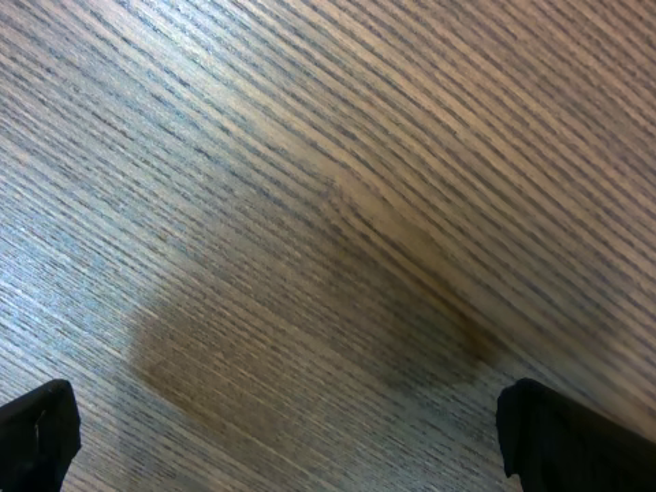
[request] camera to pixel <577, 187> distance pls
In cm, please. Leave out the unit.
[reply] 10.4
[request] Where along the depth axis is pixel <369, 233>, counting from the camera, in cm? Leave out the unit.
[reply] 10.5
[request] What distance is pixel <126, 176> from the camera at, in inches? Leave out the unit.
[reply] 4.0
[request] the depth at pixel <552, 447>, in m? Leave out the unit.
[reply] 0.083
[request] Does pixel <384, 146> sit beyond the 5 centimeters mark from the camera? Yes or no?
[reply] yes
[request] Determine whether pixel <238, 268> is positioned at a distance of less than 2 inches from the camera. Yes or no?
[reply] no
